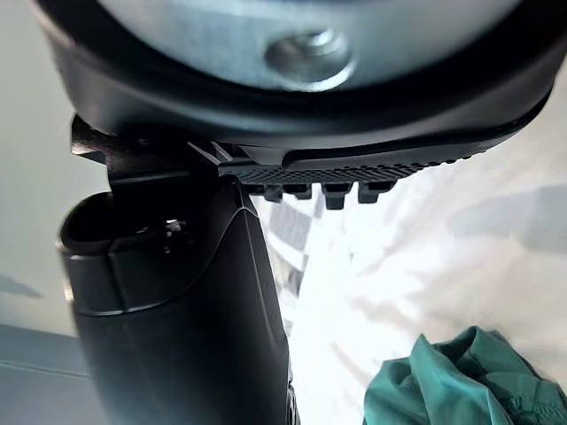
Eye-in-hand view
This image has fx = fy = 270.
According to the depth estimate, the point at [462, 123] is 6 cm from the camera.
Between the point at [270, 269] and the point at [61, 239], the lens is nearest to the point at [61, 239].
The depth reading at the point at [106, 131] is 7 cm.
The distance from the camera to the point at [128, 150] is 7 cm.
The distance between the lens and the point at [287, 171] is 8 cm.
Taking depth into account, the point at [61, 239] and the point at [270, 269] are 6 cm apart.
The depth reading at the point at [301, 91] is 5 cm.
